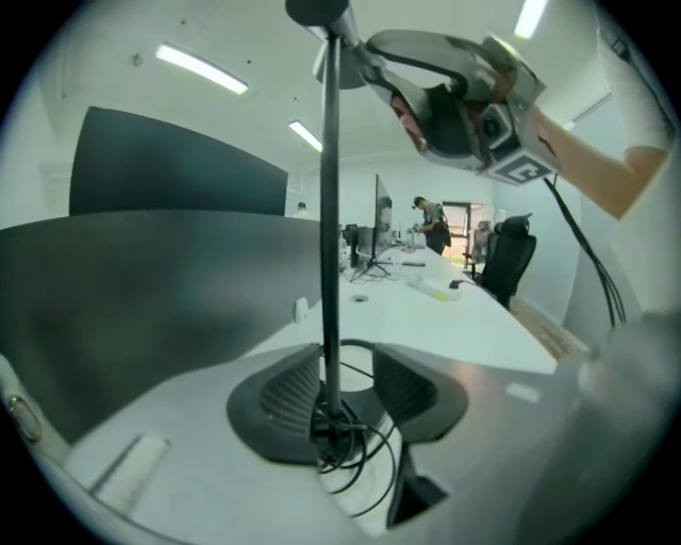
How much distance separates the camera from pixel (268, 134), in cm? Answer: Around 297.6cm.
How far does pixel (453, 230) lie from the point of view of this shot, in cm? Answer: The camera is 363.9cm from pixel (453, 230).
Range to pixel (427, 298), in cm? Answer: Roughly 52.4cm from the viewpoint.
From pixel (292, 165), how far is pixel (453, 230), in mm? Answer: It's about 4932mm.
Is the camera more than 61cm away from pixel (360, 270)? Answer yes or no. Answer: Yes.
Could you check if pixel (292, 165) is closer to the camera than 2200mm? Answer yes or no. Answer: No.
